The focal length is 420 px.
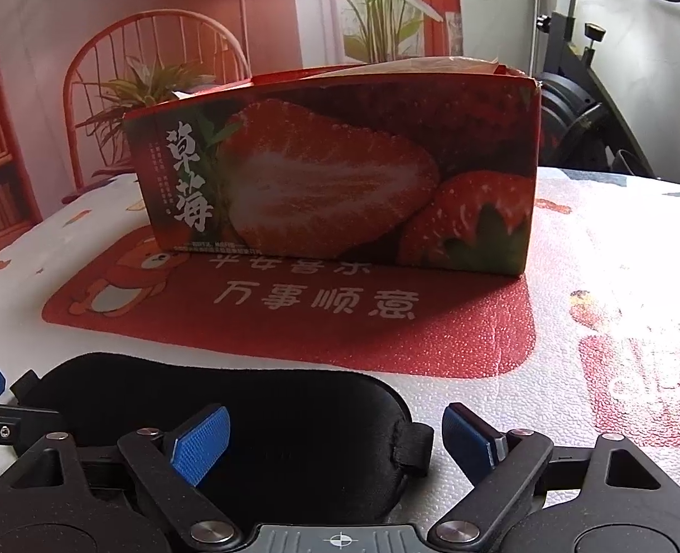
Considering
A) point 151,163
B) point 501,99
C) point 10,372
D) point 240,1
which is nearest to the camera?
point 501,99

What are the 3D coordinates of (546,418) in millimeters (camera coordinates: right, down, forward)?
(93, 62, 163)

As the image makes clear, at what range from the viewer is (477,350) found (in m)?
0.21

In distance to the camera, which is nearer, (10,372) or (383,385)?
(383,385)

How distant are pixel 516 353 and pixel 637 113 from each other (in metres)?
1.19

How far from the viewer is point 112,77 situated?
703 mm

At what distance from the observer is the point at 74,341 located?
254 millimetres

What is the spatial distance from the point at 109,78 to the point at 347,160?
74.0cm

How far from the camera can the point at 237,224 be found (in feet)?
1.03

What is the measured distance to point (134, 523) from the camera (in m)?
0.05

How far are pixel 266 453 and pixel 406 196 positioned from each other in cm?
17.8

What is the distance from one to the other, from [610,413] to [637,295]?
4.59 inches

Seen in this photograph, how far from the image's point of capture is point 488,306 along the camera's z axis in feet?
0.79

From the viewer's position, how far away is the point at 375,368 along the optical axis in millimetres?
207

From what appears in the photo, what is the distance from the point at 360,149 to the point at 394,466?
187 millimetres

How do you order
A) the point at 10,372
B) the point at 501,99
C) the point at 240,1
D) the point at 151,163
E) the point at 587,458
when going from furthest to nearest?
1. the point at 240,1
2. the point at 151,163
3. the point at 10,372
4. the point at 501,99
5. the point at 587,458

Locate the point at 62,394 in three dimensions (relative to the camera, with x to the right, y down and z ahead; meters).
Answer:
(-0.149, 0.060, 0.181)

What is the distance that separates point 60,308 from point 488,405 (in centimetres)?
33.2

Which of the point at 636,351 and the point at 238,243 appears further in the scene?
the point at 238,243

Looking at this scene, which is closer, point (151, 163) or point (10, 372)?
point (10, 372)

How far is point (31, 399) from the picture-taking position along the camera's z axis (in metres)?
0.19

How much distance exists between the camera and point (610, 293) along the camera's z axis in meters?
0.24

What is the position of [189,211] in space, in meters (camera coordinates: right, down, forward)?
(-0.121, -0.054, 0.321)
